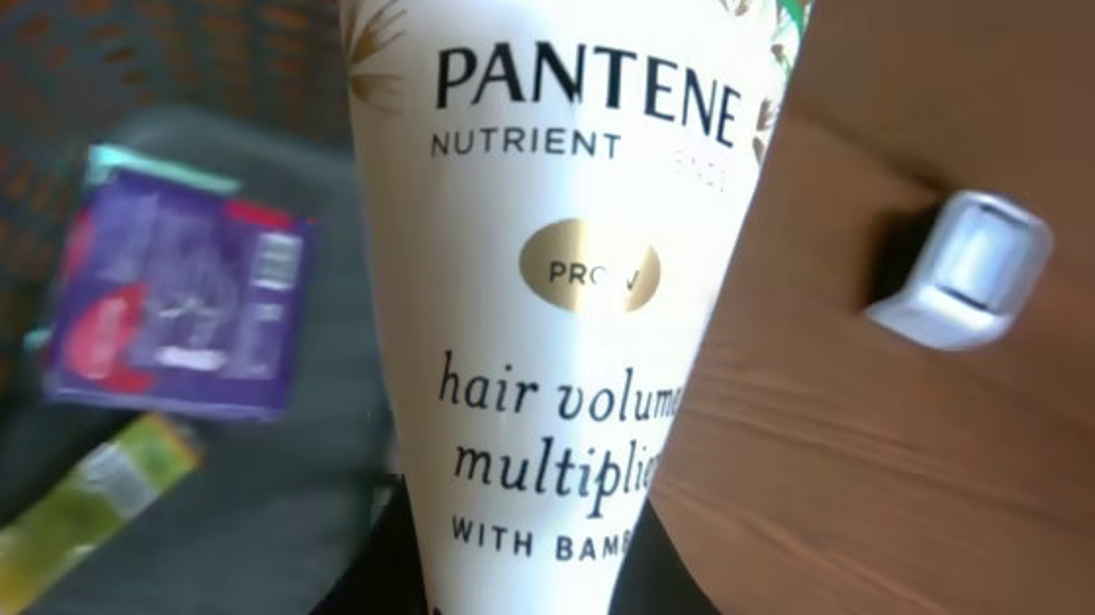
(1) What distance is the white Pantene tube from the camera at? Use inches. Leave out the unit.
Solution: 2.2
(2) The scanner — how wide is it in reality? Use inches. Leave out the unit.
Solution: 5.6
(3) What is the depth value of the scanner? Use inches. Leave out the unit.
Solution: 21.4
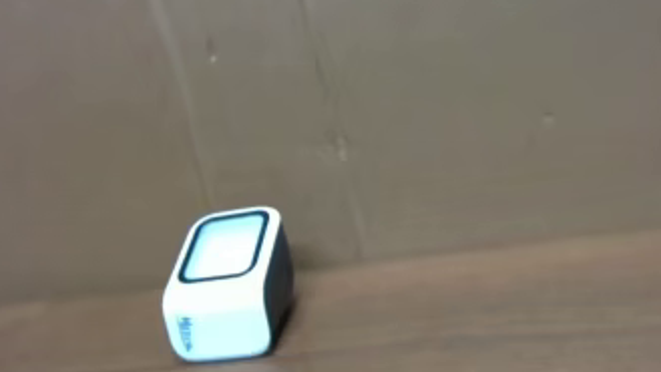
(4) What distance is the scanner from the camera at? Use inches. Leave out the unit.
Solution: 20.7
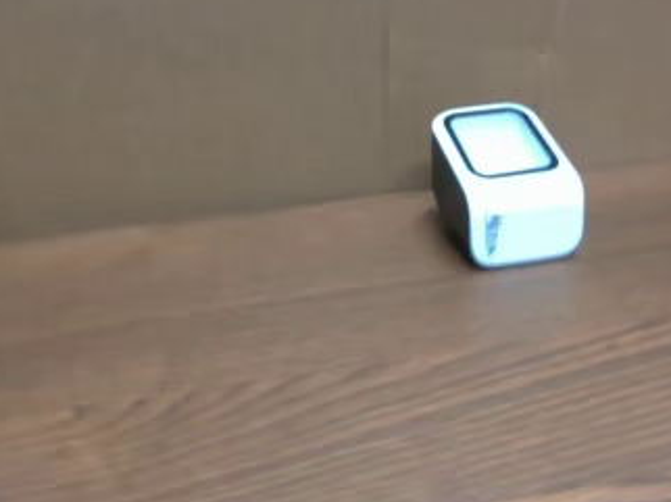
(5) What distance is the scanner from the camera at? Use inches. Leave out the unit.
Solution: 19.5
